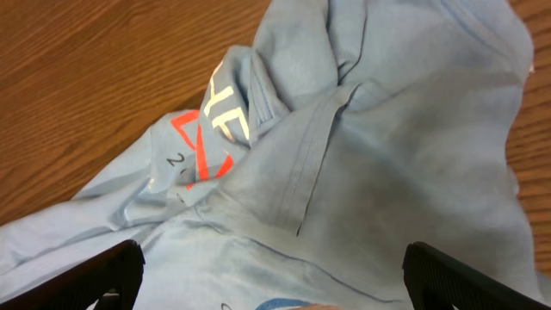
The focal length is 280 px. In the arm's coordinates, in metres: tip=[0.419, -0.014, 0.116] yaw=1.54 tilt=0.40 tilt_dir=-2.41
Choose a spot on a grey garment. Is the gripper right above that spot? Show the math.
Grey garment: pixel (356, 113)
Spot straight below the gripper: (313, 188)
Error right in the image ≈ 0.025 m
Error up in the image ≈ 0.049 m
Image right, in the arm's axes = (cos(yaw), sin(yaw)) = (cos(1.54), sin(1.54)) = (0.031, 1.000)
Image up, in the arm's axes = (-sin(yaw), cos(yaw)) = (-1.000, 0.031)
Move = error right * image right + error up * image up = 0.025 * (0.031, 1.000) + 0.049 * (-1.000, 0.031) = (-0.048, 0.027) m
Target = tip + move = (0.419, -0.014) + (-0.048, 0.027) = (0.371, 0.013) m
Length of the move = sqrt((-0.048)^2 + 0.027^2) = 0.055 m
Lined up (within 0.02 m)? 0.055 >= 0.02, so no
